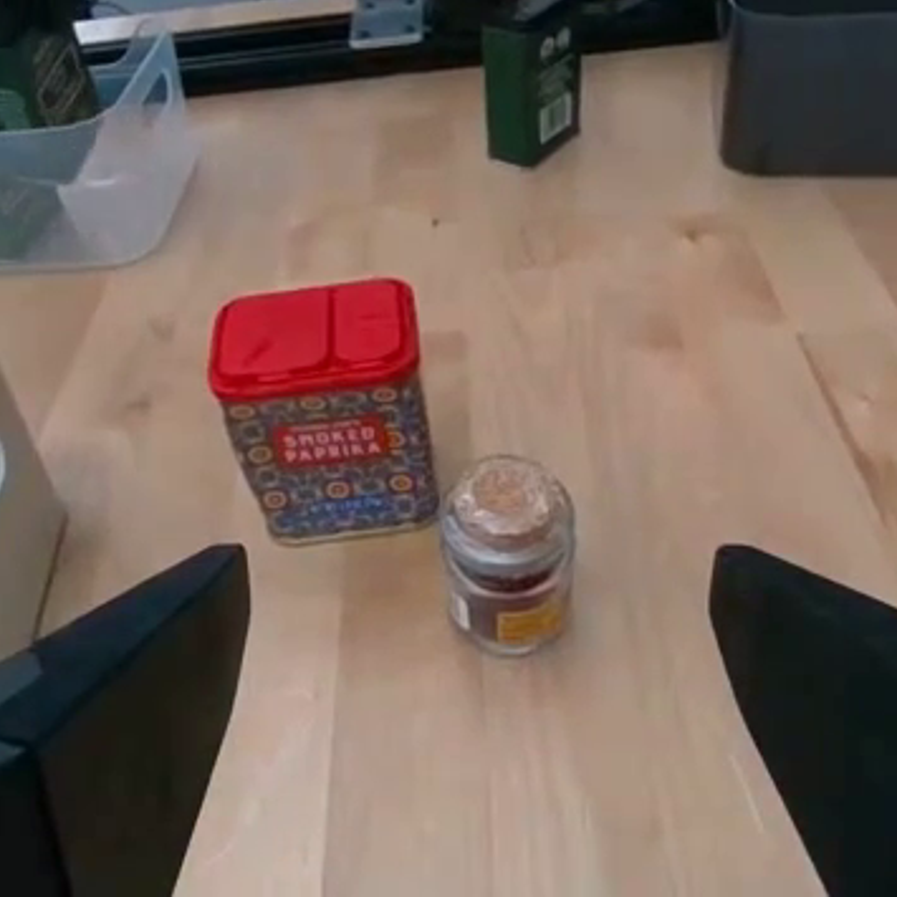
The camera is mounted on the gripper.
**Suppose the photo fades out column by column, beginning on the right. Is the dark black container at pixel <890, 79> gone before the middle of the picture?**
yes

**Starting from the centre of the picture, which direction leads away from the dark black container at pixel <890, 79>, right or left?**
left

